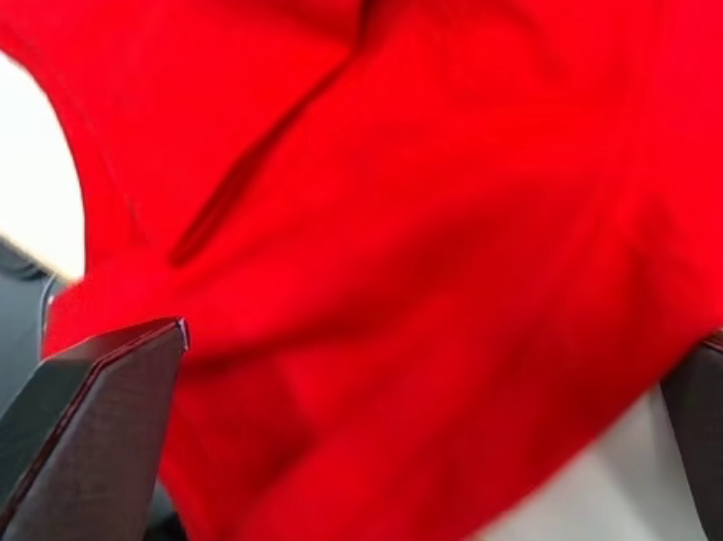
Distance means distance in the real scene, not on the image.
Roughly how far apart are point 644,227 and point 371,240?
0.133 ft

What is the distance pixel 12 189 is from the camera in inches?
6.98

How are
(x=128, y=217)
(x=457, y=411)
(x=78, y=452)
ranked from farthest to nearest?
(x=128, y=217) > (x=457, y=411) > (x=78, y=452)

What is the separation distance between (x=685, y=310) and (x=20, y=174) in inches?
6.59

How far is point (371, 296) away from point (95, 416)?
4.6cm

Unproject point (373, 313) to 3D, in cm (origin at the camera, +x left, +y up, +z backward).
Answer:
(-0.2, -0.7, -10.4)

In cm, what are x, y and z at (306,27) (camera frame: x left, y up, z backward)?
(1.0, 4.4, -11.7)

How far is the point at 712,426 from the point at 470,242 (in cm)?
4.1

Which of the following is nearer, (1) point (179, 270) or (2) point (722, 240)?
(2) point (722, 240)

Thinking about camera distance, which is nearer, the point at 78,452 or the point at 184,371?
the point at 78,452

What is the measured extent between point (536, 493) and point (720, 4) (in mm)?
75

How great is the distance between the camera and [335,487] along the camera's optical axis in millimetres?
102

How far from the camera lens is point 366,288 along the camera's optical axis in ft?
0.340

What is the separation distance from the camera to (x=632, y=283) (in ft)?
0.294

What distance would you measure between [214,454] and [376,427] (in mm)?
33

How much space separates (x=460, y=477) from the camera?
9.7 centimetres

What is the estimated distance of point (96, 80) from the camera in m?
0.143

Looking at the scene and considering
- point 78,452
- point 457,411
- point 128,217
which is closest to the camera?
point 78,452

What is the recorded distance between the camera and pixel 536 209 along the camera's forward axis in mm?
97

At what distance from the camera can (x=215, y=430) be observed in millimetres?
117

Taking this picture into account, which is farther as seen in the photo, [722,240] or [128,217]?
[128,217]

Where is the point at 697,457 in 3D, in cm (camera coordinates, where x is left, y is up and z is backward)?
(-4.5, -2.5, -8.4)

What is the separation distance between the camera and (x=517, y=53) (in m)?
0.103
